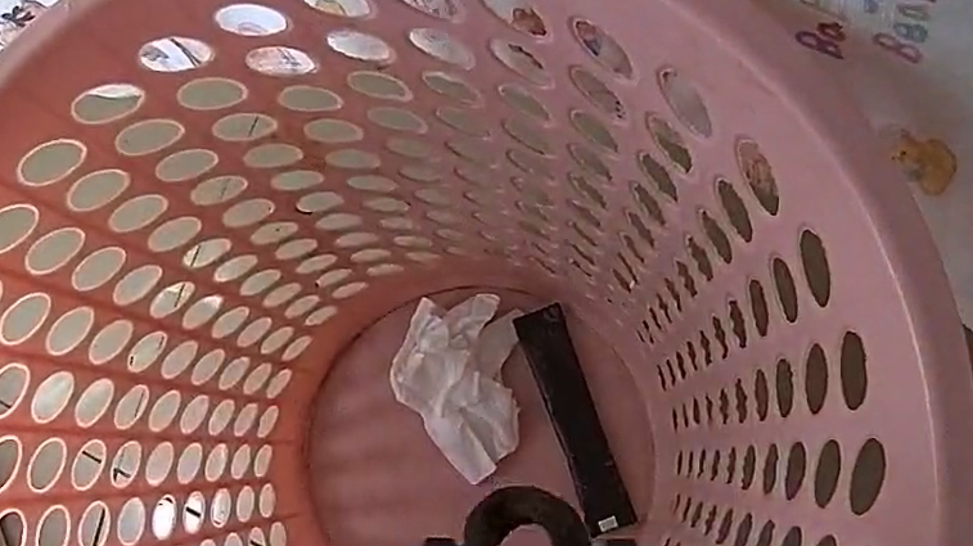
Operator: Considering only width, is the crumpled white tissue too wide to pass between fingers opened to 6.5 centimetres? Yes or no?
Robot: No
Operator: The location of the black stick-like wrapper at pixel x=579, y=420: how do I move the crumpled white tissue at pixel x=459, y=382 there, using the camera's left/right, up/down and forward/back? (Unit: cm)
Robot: 5.1 right, then 1.7 down, then 0.6 forward
